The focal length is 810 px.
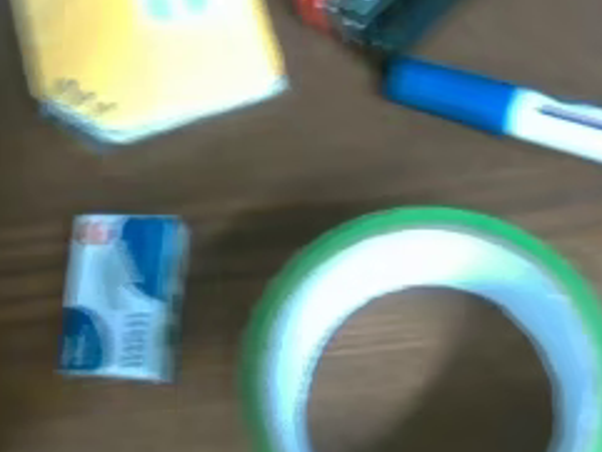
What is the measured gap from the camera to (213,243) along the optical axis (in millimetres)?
269

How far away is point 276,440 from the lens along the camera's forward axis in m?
0.196

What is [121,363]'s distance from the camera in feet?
0.800

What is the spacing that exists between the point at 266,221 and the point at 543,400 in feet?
0.336

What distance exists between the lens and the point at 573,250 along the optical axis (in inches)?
9.84

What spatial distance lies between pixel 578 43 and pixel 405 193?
74 mm

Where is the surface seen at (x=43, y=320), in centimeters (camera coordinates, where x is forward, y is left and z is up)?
(26.9, 8.7, -3.2)

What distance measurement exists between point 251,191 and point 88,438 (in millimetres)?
97

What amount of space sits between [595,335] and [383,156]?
0.335 feet

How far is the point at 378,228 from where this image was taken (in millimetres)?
208

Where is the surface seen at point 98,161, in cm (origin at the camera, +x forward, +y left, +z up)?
(28.6, 7.2, 2.2)

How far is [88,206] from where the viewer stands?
0.281 m

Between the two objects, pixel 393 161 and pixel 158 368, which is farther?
pixel 393 161

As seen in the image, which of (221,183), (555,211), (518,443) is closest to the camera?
(518,443)

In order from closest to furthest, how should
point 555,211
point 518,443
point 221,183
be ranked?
point 518,443
point 555,211
point 221,183

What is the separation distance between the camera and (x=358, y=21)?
0.898 ft

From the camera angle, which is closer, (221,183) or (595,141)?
(595,141)

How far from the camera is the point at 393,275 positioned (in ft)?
0.791

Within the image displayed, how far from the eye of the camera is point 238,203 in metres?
0.272

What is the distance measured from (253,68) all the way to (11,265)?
10.8cm

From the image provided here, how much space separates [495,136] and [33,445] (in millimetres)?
180

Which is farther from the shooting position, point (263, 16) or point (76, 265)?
point (263, 16)

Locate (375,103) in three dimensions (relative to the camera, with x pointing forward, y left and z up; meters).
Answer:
(0.276, -0.024, 0.040)
